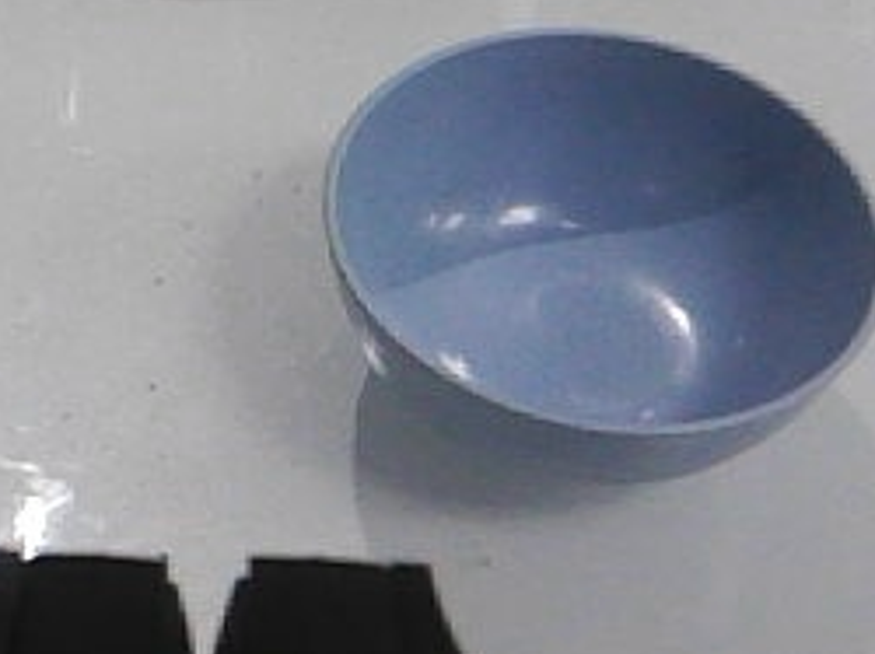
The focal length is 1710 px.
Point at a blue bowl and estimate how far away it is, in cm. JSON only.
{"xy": [607, 257], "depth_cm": 47.2}
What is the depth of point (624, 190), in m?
0.472
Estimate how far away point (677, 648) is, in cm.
40.2
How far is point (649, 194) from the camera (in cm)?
47.1
